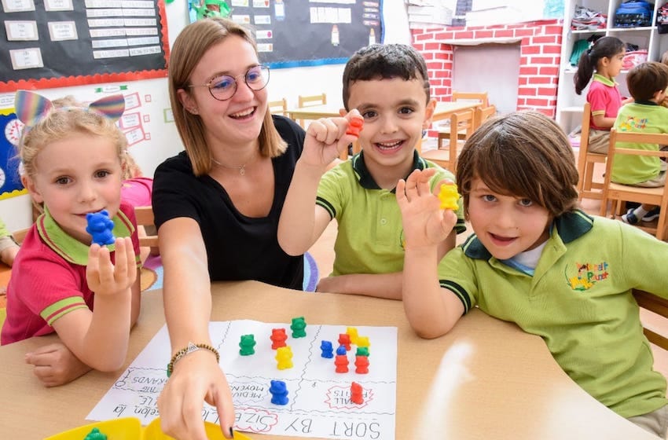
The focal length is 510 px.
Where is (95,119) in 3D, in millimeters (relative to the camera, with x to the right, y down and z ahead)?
(-472, -198, 1011)

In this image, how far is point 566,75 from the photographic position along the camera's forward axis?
5.23 m

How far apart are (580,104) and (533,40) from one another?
0.87 metres

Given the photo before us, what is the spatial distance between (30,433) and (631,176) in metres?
3.32

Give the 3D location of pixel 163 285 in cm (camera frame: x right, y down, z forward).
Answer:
(-31, 12, 93)

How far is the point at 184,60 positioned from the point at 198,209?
0.34m

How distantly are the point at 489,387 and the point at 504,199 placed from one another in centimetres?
35

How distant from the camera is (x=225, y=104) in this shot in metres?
1.17

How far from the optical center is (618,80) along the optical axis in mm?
5242

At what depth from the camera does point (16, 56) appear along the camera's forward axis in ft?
8.69

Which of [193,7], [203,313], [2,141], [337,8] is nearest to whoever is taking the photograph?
[203,313]

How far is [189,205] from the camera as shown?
1144mm

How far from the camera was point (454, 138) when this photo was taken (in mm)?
3303

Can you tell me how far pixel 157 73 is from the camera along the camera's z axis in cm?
341

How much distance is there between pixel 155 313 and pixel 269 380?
1.21 ft

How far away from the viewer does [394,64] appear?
1.16 meters

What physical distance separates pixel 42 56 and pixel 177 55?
81.1 inches

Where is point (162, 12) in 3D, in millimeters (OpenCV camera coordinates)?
(-1135, -1374, 3373)

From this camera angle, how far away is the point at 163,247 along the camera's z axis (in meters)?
1.01

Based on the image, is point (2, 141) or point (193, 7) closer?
point (2, 141)

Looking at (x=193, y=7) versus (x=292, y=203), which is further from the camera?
(x=193, y=7)

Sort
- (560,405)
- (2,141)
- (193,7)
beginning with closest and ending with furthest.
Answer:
(560,405), (2,141), (193,7)

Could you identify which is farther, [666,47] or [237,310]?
[666,47]
